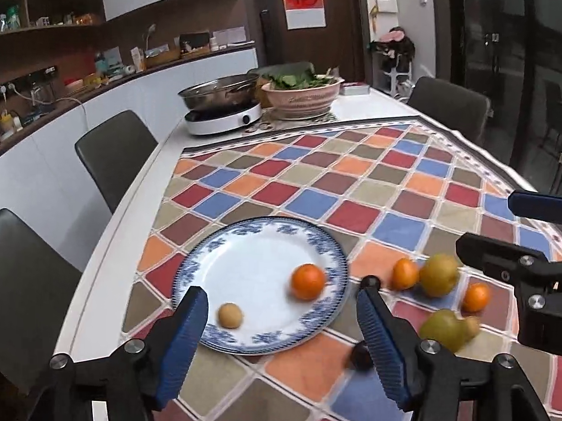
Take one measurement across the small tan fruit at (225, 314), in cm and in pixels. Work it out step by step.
True size ≈ 3.0 cm
Edge pixels: (215, 312), (243, 319)
Size in the image = √((243 - 215)² + (319 - 312)²) = 29 px
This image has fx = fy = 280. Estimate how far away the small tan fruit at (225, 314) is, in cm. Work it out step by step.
Depth = focal length · true size / size in the image = 280 · 3.0 / 29 = 29.0 cm
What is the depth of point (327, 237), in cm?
36.9
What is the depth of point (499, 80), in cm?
115.3
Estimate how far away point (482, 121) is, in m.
0.614
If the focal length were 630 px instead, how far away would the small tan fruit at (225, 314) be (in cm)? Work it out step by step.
Depth = focal length · true size / size in the image = 630 · 3.0 / 29 = 65.2 cm
